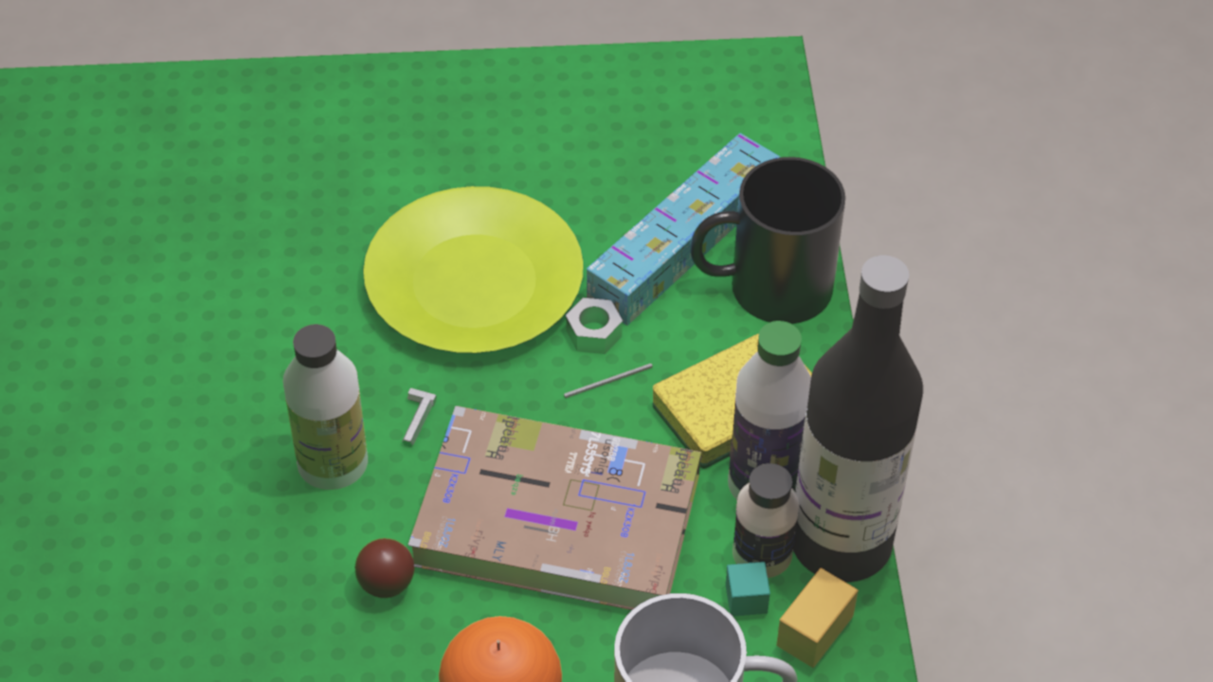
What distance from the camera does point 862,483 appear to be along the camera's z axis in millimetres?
1499

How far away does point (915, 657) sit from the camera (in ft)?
7.96

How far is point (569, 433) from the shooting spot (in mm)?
1644

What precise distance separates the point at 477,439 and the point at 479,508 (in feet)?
0.20

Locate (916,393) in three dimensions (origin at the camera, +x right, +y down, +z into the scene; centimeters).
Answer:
(20.7, 3.5, 146.0)

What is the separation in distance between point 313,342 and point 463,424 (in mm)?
155

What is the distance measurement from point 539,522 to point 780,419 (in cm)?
19.3

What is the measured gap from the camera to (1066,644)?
2.44m

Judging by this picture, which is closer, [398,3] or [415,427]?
[415,427]

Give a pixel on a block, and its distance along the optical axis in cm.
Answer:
(816,618), 153.5 cm

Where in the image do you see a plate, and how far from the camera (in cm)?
(473, 269), 177.7 cm

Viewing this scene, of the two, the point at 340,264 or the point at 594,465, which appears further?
the point at 340,264

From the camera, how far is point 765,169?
5.630 ft

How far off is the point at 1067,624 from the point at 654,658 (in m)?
1.03

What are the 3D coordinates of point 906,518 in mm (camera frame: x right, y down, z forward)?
(347, 206, 2542)

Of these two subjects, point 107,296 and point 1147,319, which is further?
point 1147,319

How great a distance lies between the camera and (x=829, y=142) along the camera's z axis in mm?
2921

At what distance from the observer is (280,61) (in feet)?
6.34

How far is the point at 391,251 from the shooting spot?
1776mm
